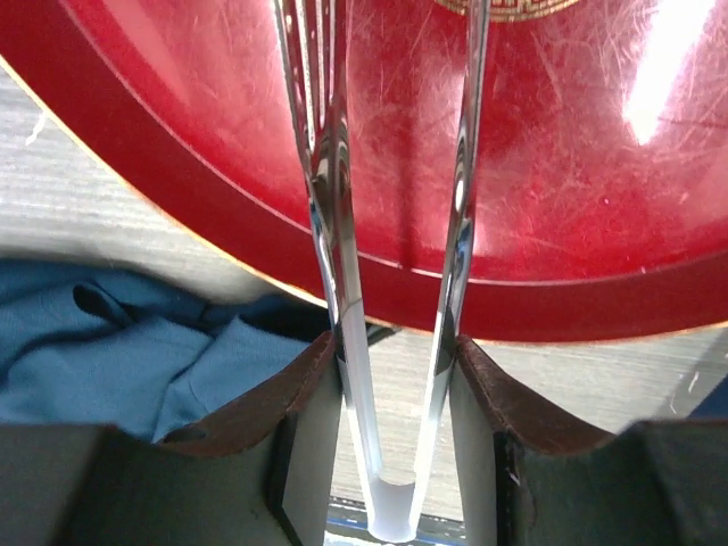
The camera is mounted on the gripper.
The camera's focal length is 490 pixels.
The distance between the lens and point x=552, y=258 is 19 cm.
Out of point x=192, y=124 and point x=165, y=332, closest to the camera is point x=192, y=124.
Point x=552, y=258 and point x=372, y=460 are 10 cm apart.
Point x=98, y=323 sits 26 cm from the camera.
The distance from point x=165, y=332 to point x=98, y=323 is 4 cm.
In the real scene, point x=192, y=124 and point x=709, y=263 are separated by 19 cm, point to point.
